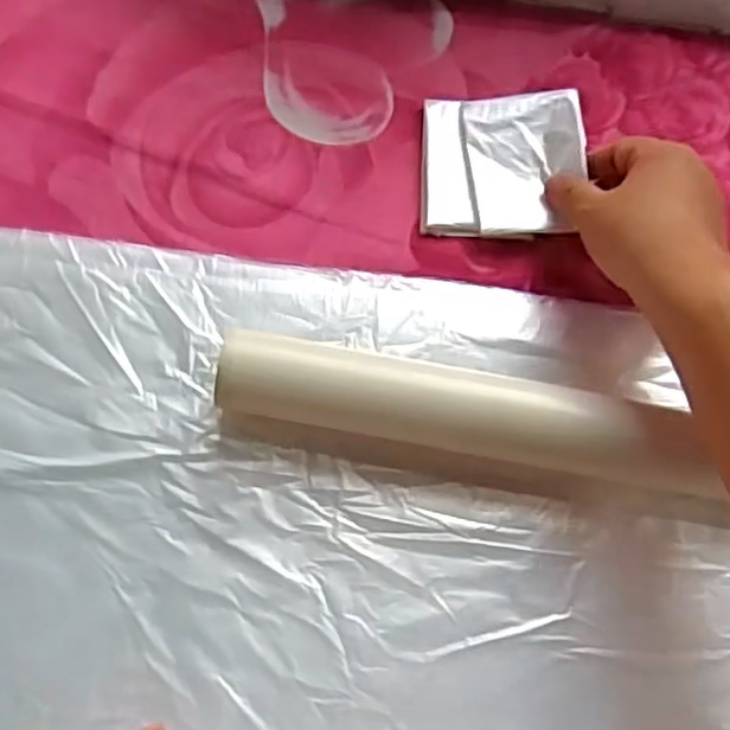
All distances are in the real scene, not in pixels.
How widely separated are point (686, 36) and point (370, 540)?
1.178 feet

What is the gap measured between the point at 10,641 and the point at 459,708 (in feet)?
0.682

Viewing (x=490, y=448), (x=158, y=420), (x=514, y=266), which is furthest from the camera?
(x=514, y=266)

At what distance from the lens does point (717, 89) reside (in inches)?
18.51

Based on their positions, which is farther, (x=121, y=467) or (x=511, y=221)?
(x=511, y=221)

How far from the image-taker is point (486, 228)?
0.422m

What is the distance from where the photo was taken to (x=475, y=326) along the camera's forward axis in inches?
16.14

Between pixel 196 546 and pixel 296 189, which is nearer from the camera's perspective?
pixel 196 546

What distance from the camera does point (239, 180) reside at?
0.438 m

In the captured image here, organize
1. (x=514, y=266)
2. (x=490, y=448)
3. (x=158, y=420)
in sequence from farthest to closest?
(x=514, y=266) → (x=158, y=420) → (x=490, y=448)

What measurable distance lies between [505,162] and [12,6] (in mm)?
309

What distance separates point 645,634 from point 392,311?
0.198 meters

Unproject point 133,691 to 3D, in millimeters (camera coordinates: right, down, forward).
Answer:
(-106, 149, 350)

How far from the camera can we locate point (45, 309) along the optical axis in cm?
40.4

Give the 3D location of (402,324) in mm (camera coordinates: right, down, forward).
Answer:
(19, -21, 406)

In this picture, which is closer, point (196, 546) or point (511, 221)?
point (196, 546)

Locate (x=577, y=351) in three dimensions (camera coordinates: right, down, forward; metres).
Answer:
(0.111, -0.007, 0.413)

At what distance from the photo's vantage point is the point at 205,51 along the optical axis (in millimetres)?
461

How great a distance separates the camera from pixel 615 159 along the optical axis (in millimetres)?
408

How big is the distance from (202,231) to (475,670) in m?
0.265

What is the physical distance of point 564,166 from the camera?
1.410ft

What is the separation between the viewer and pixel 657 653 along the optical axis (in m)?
0.368

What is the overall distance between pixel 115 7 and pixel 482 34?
0.223 m
